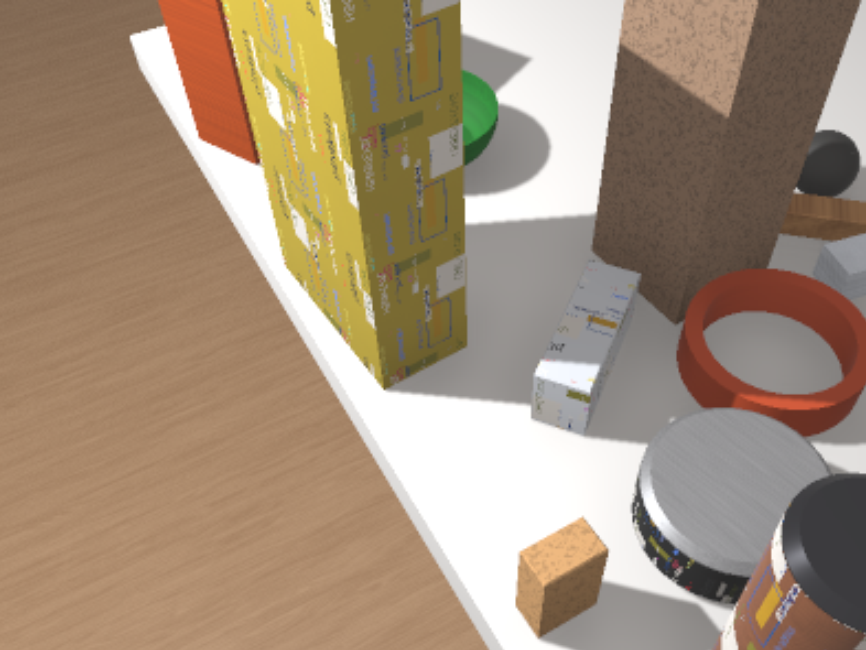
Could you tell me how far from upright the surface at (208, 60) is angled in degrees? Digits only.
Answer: 0
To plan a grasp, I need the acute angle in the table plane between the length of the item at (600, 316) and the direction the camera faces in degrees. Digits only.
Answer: 27
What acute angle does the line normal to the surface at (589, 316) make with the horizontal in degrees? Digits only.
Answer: 90
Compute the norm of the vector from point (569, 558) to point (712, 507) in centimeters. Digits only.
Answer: 7
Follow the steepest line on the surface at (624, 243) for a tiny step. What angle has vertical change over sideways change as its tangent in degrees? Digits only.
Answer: 90
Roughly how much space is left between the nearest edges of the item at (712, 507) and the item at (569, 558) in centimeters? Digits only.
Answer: 3
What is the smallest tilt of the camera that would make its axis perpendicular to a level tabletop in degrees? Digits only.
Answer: 42
